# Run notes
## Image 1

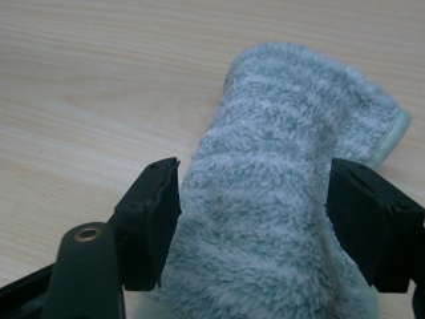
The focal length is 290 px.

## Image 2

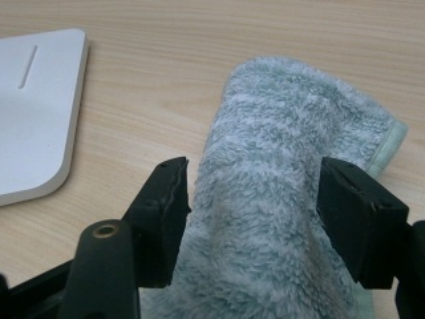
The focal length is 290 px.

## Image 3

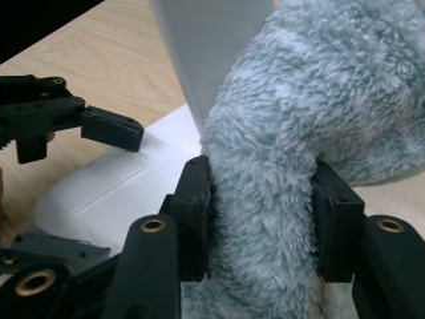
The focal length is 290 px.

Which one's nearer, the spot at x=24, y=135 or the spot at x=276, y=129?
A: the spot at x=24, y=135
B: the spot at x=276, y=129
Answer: B
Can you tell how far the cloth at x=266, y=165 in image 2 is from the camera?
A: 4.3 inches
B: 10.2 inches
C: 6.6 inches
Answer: A
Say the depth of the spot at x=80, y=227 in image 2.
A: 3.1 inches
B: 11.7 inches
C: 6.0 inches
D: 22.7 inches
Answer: C
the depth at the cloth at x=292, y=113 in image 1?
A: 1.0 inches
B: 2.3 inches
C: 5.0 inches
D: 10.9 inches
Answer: C
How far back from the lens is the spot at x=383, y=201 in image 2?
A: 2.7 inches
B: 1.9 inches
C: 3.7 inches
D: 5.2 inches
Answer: A
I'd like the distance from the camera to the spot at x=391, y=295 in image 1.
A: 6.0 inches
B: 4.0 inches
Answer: B
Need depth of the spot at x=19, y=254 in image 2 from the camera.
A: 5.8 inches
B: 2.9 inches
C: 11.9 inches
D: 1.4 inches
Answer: A
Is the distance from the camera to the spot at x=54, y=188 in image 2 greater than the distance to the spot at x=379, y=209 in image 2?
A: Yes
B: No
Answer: A
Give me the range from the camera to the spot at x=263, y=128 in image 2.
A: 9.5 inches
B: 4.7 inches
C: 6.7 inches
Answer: B
